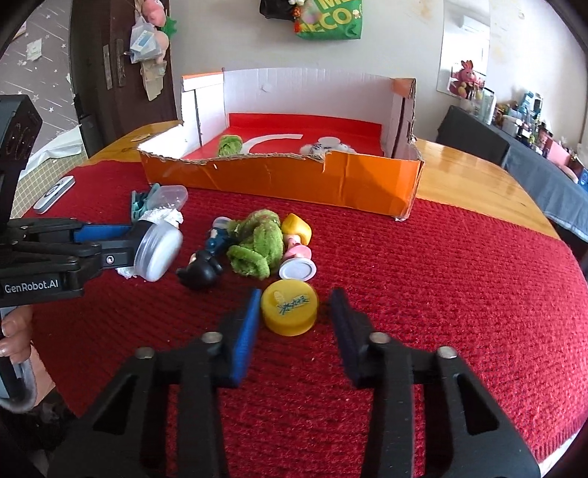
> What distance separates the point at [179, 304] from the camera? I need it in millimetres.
Approximately 121 mm
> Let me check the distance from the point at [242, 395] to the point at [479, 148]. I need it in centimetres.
Approximately 98.1 cm
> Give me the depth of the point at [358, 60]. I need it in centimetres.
Approximately 90.8 cm
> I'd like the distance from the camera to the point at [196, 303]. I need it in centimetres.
Approximately 12.2 cm
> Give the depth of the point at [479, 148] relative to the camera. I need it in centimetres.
Approximately 60.5 cm
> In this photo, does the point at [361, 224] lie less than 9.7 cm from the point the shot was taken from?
No
